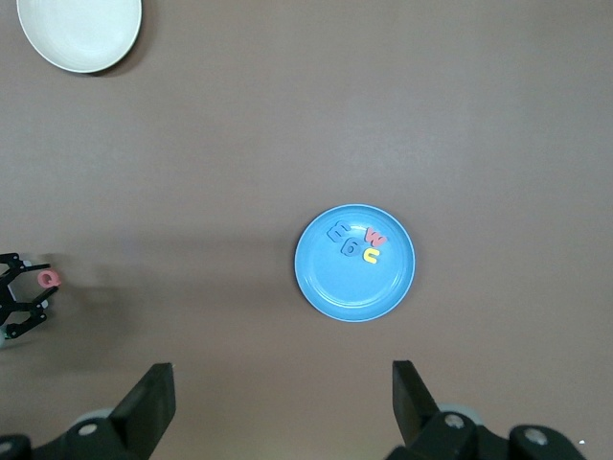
Q: What depth does the camera see the cream plate at x=81, y=35 at?
A: 23.9 in
B: 5.5 in
C: 11.5 in
D: 2.6 in
A: A
Q: Give your best guess for how wide the blue plate at x=354, y=265 is.
A: 7.7 in
B: 15.5 in
C: 11.0 in
D: 22.1 in
A: A
